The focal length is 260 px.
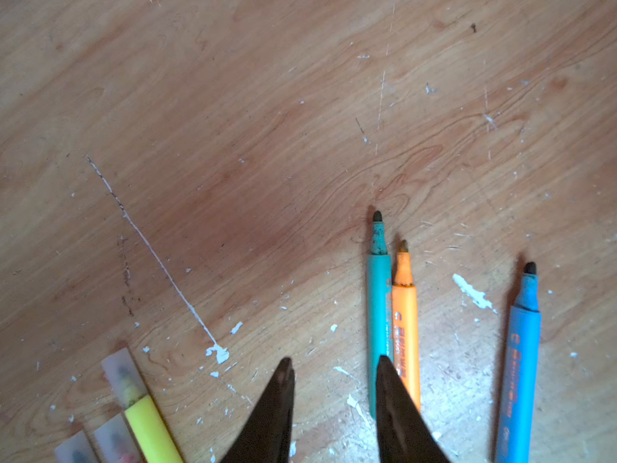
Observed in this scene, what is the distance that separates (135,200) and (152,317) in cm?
8.2

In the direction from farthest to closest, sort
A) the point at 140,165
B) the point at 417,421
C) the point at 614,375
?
the point at 140,165, the point at 614,375, the point at 417,421

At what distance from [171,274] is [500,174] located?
0.236 metres

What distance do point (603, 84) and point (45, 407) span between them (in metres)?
0.443

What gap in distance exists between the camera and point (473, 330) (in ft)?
0.519

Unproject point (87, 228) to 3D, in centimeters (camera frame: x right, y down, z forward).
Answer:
(-16.9, -0.3, 21.5)

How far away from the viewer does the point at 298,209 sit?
0.182m

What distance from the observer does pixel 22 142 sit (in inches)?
9.01

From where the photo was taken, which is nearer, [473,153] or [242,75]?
[473,153]

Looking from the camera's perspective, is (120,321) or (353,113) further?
(120,321)

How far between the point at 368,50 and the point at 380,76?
0.019 meters

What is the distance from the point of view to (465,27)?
16.0cm

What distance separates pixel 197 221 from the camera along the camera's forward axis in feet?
0.646

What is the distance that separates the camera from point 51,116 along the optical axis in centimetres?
22.4

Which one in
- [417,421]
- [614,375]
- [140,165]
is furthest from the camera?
[140,165]

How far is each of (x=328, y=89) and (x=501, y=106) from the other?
11.4 cm

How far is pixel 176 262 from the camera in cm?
20.0

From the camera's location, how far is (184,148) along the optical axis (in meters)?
0.200

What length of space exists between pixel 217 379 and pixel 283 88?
0.649 ft

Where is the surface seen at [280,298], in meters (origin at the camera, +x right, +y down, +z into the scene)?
(-0.018, 0.043, 0.184)

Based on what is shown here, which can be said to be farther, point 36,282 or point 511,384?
point 36,282

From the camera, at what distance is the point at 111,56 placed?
21.4 cm

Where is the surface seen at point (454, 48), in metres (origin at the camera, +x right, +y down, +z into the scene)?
(0.098, -0.114, 0.162)
